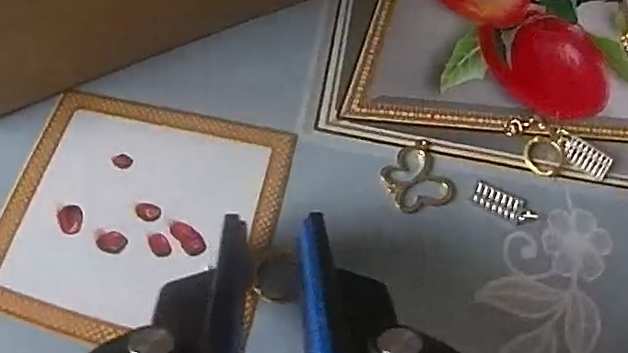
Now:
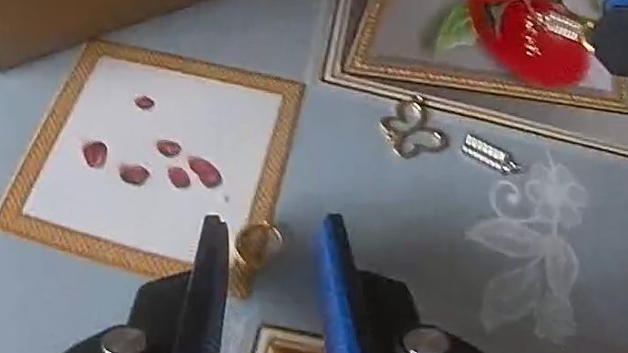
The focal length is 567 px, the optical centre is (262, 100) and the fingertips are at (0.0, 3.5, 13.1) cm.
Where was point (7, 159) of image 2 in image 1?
out of view
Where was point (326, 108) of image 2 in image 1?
[320, 160]
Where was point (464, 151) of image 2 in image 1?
[474, 201]
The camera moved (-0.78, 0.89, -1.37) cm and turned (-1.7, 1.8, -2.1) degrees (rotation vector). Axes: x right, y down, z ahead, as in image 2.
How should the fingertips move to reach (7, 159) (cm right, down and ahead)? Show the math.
Same point in image 1: out of view, so can't triangulate
Depth ≈ 13.6 cm
Right of the camera ≈ -6.6 cm
Down from the camera ≈ 1.5 cm
Offset = (right, down, depth) − fingertips = (-6.6, 1.5, 13.6) − (0.0, 3.5, 13.1) = (-6.6, -2.0, 0.5) cm
Would the fingertips close on that exact spot? no
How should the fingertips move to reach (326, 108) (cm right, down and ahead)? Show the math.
Same point in image 1: (320, 160)
Lens distortion: small
With the camera's turn undone = (320, 160) rotated by (1.7, -1.8, 2.1) degrees = (300, 145)
Parallax in y = 145 − 108 = 37 px
Pixels from centre = 145 − 100 = 45 px
Depth = (focal length × move down − pixels from centre × move ahead) ÷ parallax = (567 × 0.89 − 45 × (-1.37)) ÷ 37 = (504.63 − (-61.65)) ÷ 37 = 566.28 ÷ 37 = 15.3 cm
Right of the camera = (x − centre x) × depth ÷ focal length = (326 − 262) × 15.3 ÷ 567 = 1.7 cm
Down from the camera = (y − centre y) × depth ÷ focal length = (108 − 100) × 15.3 ÷ 567 = 0.2 cm
Offset = (right, down, depth) − fingertips = (1.7, 0.2, 15.3) − (0.0, 3.5, 13.1) = (1.7, -3.3, 2.2) cm
Would the fingertips close on that exact spot? no
